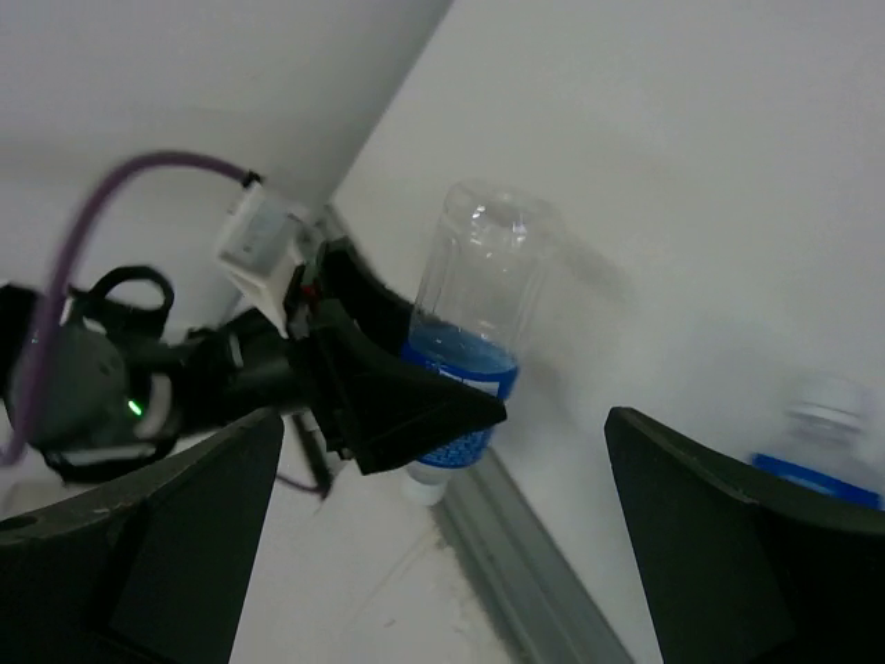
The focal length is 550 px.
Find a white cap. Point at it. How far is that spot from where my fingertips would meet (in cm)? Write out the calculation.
Where the fingertips would meet: pixel (441, 421), depth: about 14.9 cm
White cap: pixel (834, 400), depth: about 25.5 cm
Forward = object depth - fingertip depth = 25.5 - 14.9 = 10.6 cm
Right of the fingertips: about 18.5 cm
Down from the fingertips: about 0.7 cm
Straight-line distance = sqrt(forward^2 + right^2 + down^2) = sqrt(10.6^2 + 18.5^2 + 0.7^2) = 21.3 cm
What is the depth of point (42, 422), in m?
0.228
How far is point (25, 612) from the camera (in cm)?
6.1
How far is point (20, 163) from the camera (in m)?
0.666
